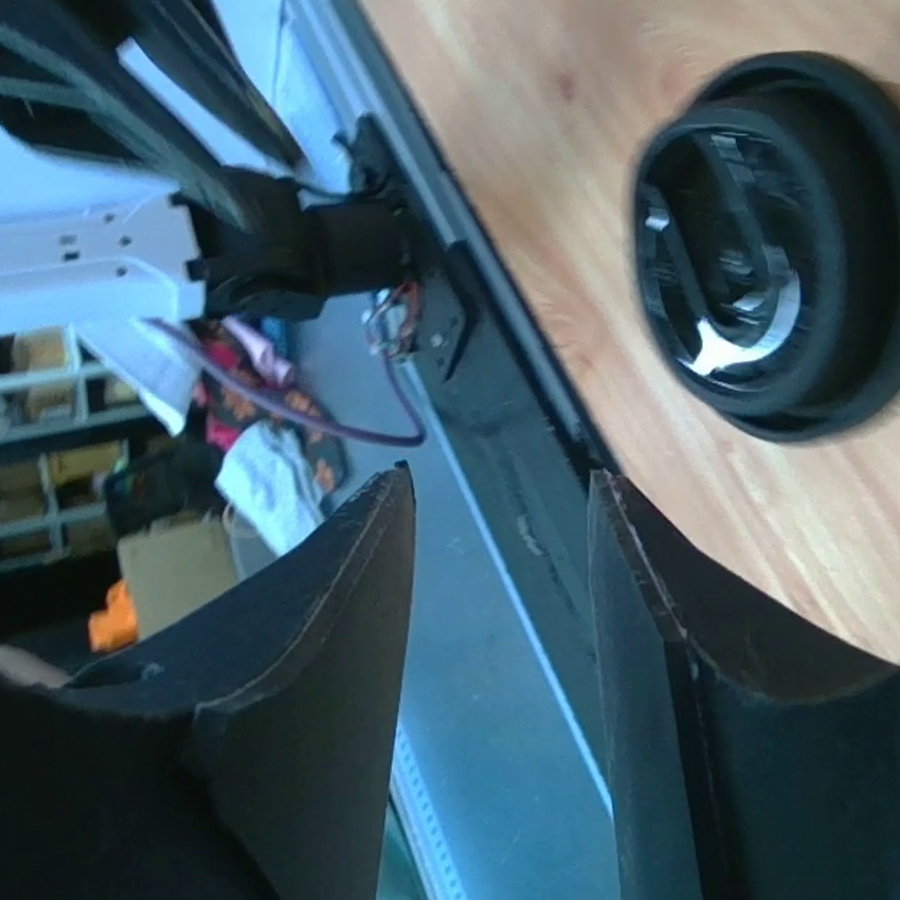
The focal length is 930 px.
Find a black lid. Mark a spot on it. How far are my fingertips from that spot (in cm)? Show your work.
Where the fingertips would meet: pixel (498, 485), depth ≈ 14.9 cm
Black lid: pixel (785, 189), depth ≈ 18.9 cm
Ahead = object depth − fingertip depth = 18.9 − 14.9 = 4.0 cm
Right of the fingertips ≈ 5.8 cm
Down from the fingertips ≈ -5.6 cm
Distance = √(ahead² + right² + down²) = √(4.0² + 5.8² + (-5.6)²) = 9.0 cm
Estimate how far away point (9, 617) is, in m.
4.272
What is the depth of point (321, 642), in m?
0.079
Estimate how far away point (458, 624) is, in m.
0.683
